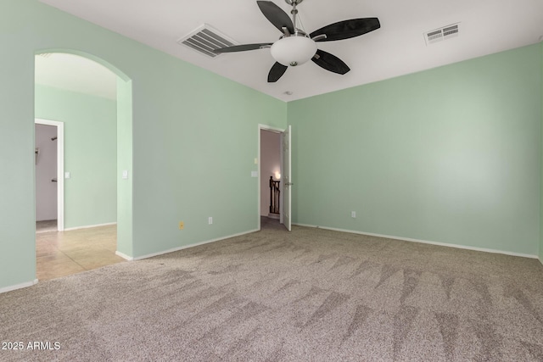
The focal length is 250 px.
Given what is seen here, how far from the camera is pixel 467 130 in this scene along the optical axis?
3.68 m

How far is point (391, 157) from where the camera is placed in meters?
4.36

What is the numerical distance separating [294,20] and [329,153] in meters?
2.99

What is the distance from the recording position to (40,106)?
184 inches

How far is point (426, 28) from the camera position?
2.85 m

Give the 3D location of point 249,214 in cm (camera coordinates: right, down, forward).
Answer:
(-41, 64, 477)

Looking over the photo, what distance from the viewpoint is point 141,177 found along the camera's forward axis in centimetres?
319

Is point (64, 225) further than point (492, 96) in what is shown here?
Yes

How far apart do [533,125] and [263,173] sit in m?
5.57

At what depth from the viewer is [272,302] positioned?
6.90 feet

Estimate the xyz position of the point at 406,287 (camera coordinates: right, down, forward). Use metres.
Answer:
(1.29, 1.02, 2.40)

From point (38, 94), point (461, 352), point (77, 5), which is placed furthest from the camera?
point (38, 94)

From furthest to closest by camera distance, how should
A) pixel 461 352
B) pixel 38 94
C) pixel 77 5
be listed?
pixel 38 94 > pixel 77 5 > pixel 461 352

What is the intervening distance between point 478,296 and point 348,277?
111 centimetres

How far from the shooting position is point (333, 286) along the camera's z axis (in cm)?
242

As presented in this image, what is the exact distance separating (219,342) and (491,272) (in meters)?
3.03

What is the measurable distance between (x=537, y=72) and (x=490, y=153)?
3.61ft

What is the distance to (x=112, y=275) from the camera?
2.68 meters

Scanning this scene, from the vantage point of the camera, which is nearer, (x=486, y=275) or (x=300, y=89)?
(x=486, y=275)

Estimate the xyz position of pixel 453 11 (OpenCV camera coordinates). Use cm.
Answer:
(185, -173, 256)

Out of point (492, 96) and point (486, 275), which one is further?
point (492, 96)

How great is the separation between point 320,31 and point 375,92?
265cm

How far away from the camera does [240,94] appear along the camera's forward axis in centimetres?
454
